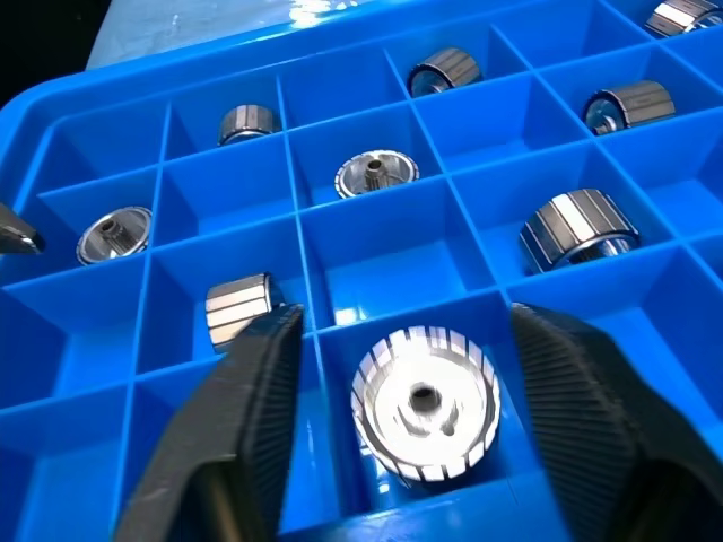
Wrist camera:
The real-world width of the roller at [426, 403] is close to 3.9 cm.
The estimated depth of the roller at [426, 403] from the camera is 11.9 cm.
